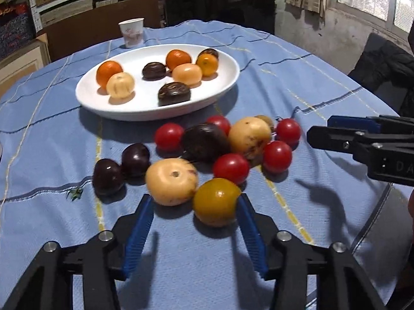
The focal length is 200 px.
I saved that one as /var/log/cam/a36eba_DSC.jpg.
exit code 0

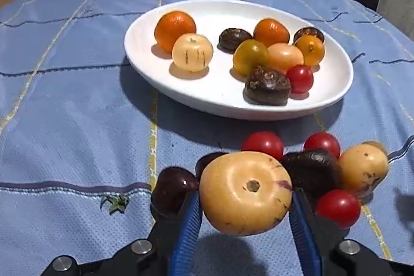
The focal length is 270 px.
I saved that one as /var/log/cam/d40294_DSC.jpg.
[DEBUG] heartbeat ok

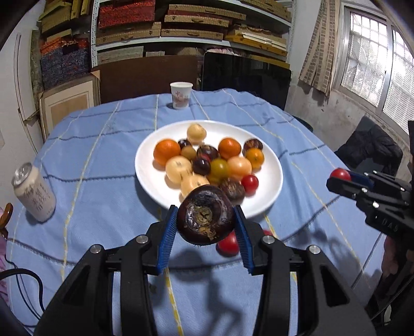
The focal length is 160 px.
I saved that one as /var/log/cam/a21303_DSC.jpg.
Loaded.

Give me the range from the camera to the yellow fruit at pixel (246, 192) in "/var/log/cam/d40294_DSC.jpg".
~0.108 metres
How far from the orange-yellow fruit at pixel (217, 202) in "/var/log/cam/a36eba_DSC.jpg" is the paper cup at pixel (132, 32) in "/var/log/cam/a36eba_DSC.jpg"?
~0.529 metres
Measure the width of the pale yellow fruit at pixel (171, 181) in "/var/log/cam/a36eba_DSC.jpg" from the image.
~0.040 metres
